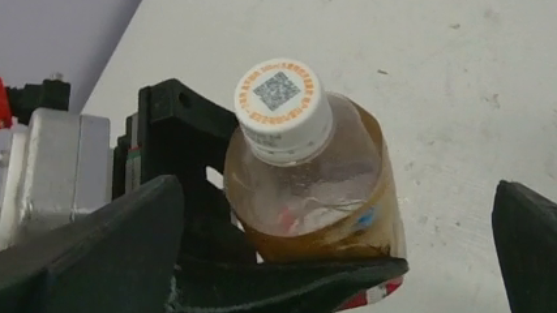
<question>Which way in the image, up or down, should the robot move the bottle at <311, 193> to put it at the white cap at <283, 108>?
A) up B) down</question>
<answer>A) up</answer>
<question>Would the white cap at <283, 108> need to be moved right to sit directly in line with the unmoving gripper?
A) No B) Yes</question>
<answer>B) Yes</answer>
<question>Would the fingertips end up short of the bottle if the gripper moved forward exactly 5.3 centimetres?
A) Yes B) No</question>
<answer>B) No</answer>
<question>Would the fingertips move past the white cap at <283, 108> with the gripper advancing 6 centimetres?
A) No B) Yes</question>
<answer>B) Yes</answer>
